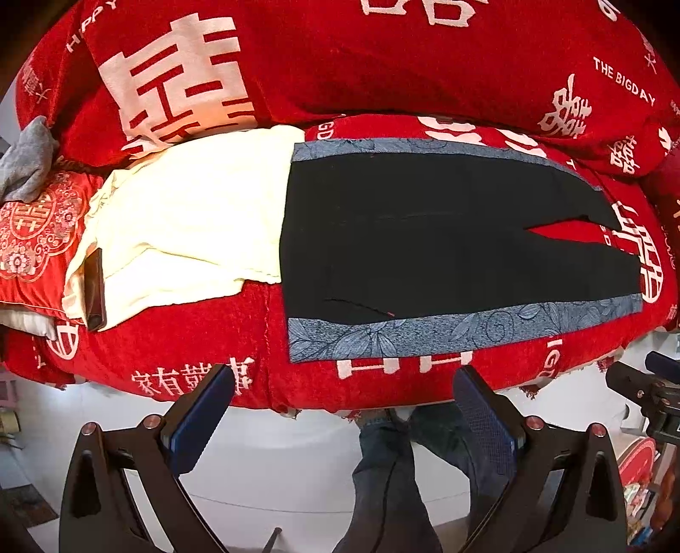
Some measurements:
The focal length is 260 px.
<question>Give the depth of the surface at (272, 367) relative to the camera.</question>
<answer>338 mm.</answer>
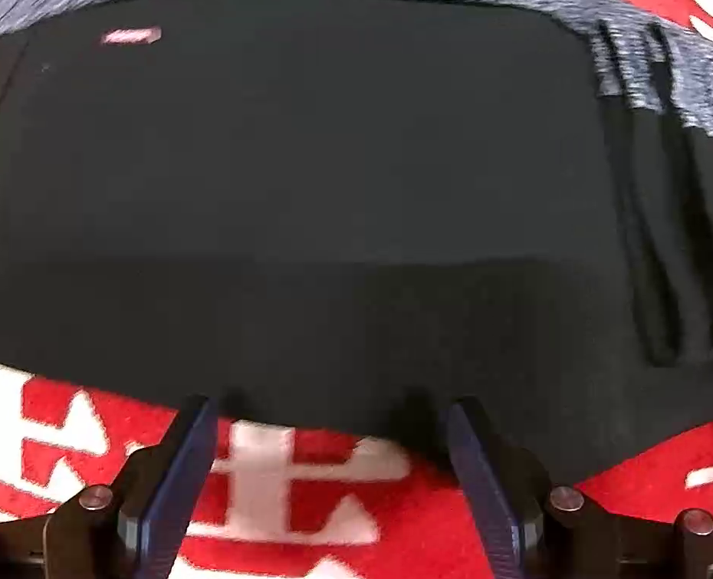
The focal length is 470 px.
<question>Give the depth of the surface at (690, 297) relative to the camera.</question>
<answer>147 mm.</answer>
